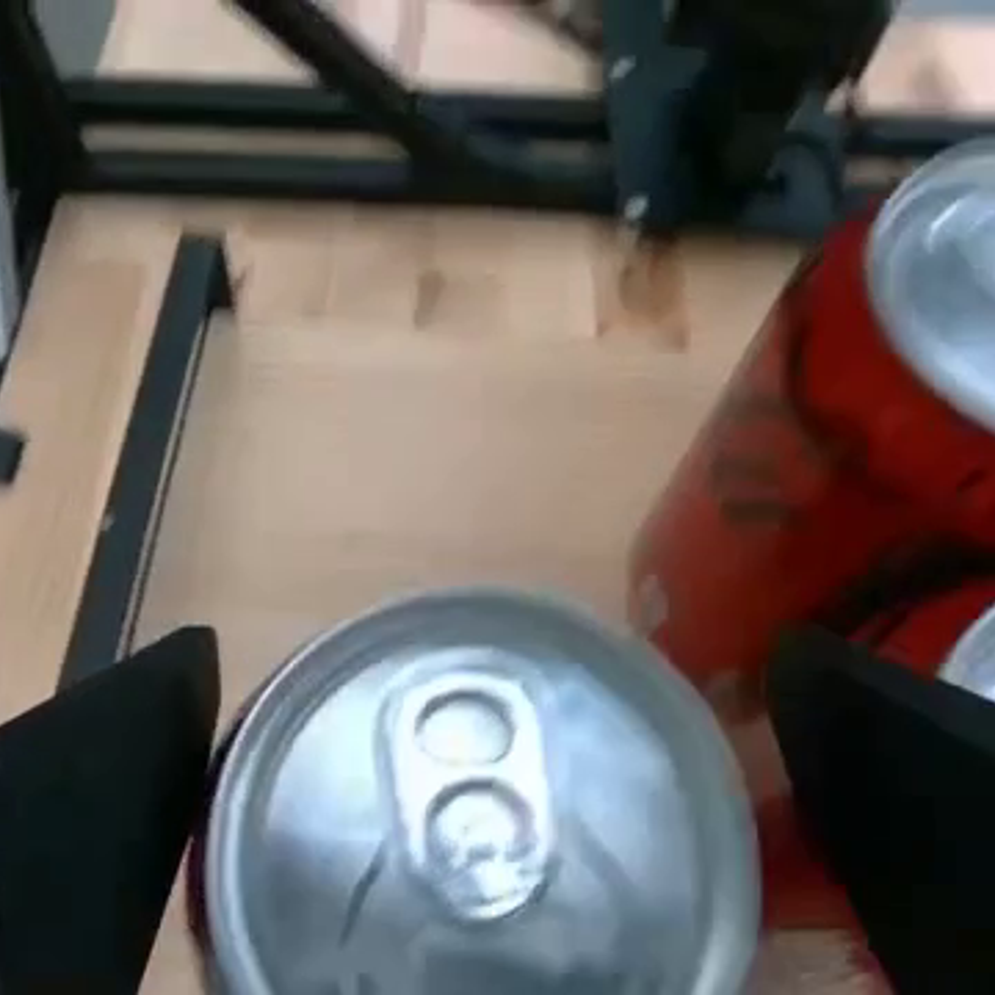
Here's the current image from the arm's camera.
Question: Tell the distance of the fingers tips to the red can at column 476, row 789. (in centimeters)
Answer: 1.9

